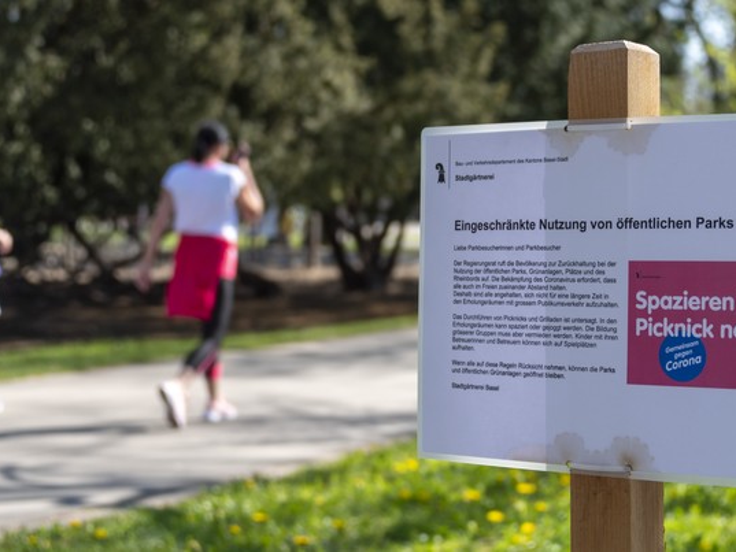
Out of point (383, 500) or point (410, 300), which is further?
point (410, 300)

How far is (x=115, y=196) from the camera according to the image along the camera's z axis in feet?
52.7

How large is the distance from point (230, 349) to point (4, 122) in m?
3.07

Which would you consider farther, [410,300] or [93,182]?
[410,300]

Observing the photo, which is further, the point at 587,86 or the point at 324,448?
the point at 324,448

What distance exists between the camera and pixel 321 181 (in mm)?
17971

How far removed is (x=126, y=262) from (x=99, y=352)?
33.3ft

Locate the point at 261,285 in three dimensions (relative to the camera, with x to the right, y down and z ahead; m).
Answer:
(-1.85, 0.17, 23.95)

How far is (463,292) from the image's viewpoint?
309 centimetres

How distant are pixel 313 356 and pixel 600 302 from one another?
977cm

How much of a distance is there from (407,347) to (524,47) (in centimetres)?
1065

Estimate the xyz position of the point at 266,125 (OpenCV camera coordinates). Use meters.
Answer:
(-1.23, -1.83, 16.81)

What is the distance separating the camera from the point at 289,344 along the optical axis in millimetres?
13817

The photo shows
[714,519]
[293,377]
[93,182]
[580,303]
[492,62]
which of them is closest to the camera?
[580,303]

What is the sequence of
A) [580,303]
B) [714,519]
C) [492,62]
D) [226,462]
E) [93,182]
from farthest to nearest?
[492,62], [93,182], [226,462], [714,519], [580,303]

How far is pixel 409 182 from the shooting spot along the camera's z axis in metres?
20.7

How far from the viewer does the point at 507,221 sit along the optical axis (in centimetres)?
304

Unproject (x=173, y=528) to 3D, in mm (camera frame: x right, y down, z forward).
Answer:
(-757, 981, 5401)

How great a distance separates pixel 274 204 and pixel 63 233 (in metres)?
8.84

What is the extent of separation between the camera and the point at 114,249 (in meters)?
31.9

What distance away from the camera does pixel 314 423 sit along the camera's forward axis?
27.7ft

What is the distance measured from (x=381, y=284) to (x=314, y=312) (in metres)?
5.27

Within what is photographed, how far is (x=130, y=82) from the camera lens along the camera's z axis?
14.3 m
